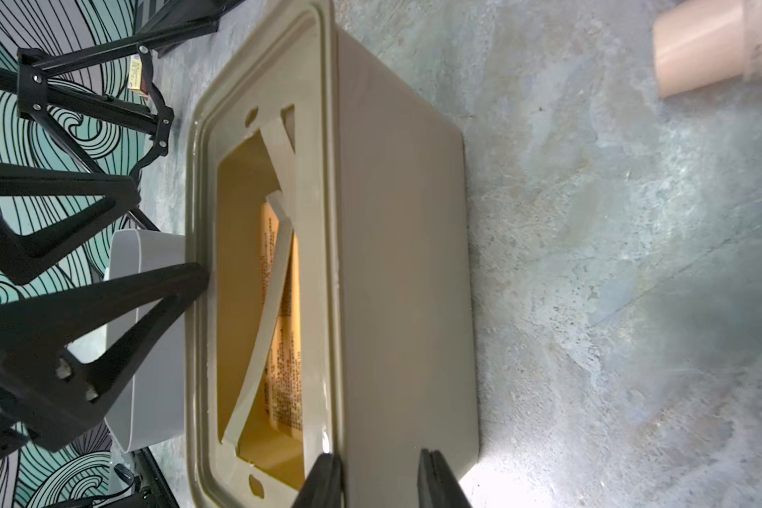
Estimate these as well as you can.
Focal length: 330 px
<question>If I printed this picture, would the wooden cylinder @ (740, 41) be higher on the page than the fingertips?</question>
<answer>yes</answer>
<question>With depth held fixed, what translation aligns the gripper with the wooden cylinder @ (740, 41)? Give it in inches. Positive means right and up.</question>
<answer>[4.0, 4.0]</answer>
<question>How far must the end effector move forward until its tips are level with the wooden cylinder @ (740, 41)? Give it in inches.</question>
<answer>2.0</answer>
